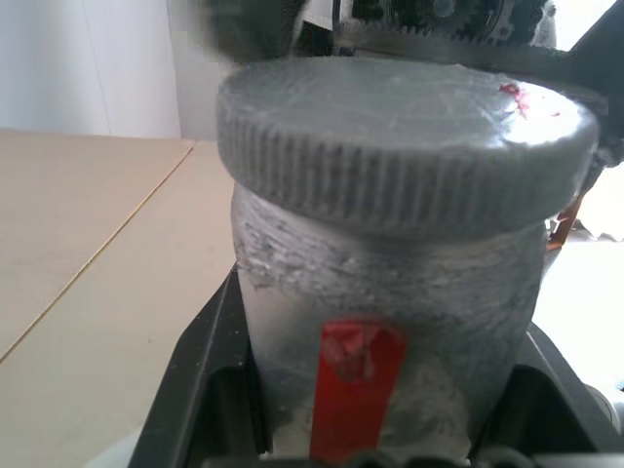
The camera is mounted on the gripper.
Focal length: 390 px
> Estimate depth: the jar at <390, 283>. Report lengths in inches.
It's roughly 2.2 in from the lens.
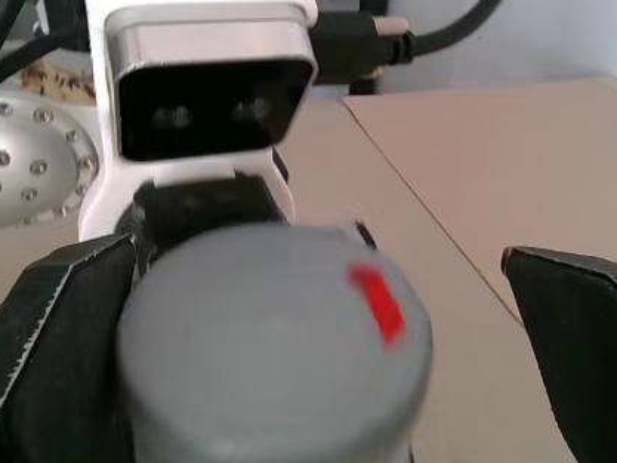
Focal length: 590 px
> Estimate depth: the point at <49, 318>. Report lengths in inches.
It's roughly 2.6 in from the lens.
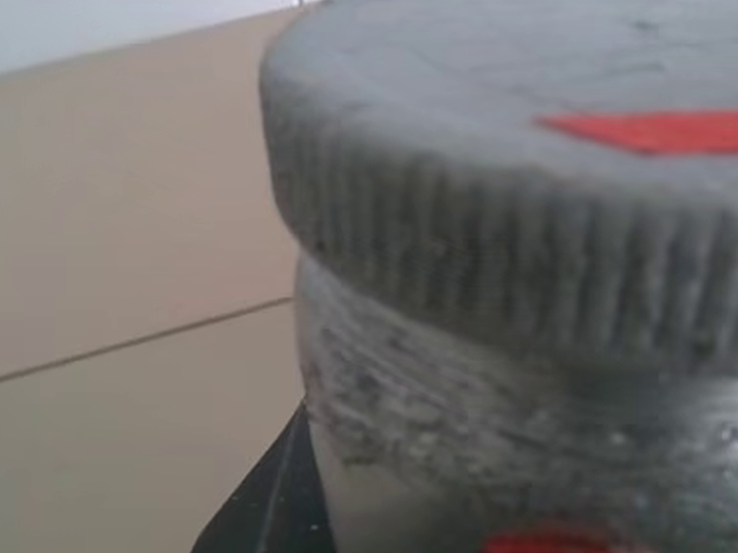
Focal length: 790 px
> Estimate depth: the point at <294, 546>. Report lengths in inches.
It's roughly 2.5 in from the lens.
